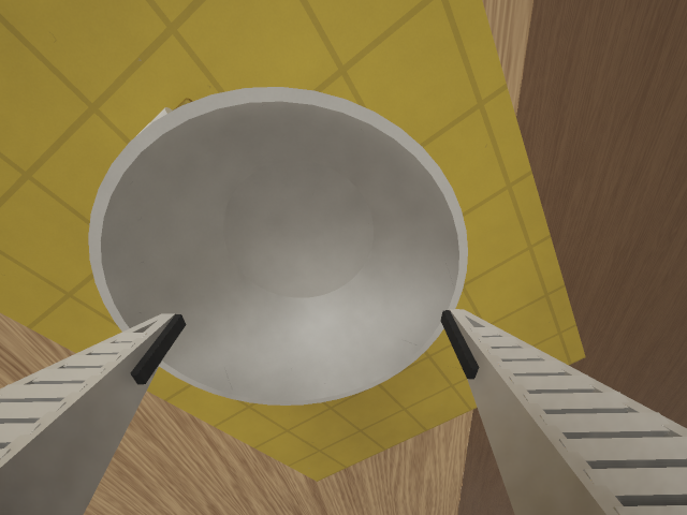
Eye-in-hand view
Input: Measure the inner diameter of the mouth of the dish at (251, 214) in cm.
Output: 14.1
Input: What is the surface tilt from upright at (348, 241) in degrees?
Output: 90
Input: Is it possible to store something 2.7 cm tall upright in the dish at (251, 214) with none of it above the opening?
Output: Yes
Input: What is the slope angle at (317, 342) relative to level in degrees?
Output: 65
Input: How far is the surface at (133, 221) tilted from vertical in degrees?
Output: 9
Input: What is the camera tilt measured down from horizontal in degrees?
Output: 61
